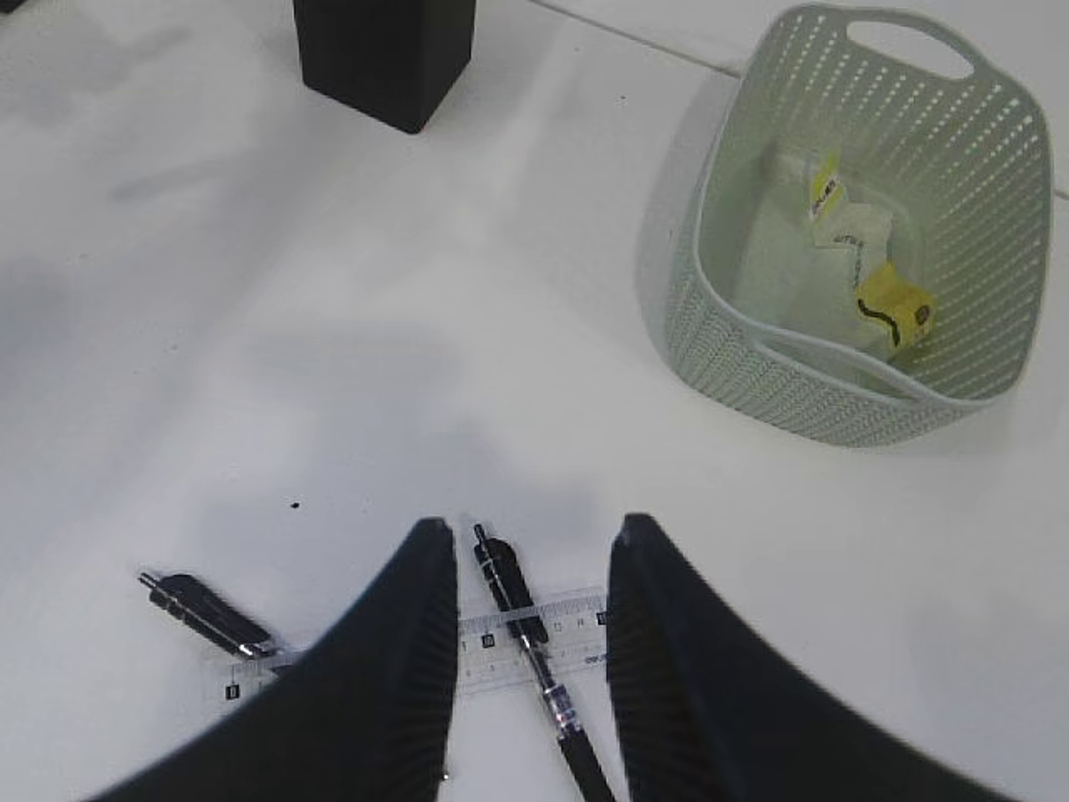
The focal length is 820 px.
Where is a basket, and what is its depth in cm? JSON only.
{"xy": [952, 151], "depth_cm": 46.0}
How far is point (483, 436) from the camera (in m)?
0.39
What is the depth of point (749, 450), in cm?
40.6
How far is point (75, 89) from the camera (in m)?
0.45
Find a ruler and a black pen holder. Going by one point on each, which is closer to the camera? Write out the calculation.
Ruler: at (491, 664), depth ≈ 33.7 cm
Black pen holder: at (388, 59), depth ≈ 42.1 cm
Comparison: 33.7 < 42.1
Closer to the camera: ruler
